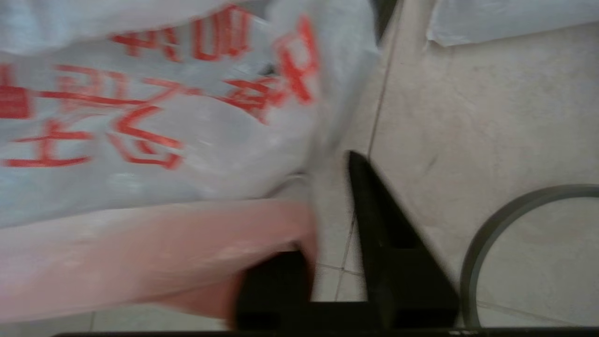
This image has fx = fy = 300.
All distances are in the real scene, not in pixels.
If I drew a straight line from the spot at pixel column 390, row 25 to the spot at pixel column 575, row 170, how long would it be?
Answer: Around 26.6 cm.
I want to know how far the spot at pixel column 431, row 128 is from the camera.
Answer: Around 35.0 cm.
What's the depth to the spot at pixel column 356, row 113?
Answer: Around 35.5 cm.
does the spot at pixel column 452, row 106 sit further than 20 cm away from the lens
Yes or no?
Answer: Yes.
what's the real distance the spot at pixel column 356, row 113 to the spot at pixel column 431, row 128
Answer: Around 8.9 cm.
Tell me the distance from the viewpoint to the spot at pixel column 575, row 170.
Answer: Around 33.8 cm.
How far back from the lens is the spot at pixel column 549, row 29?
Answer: Around 30.8 cm.
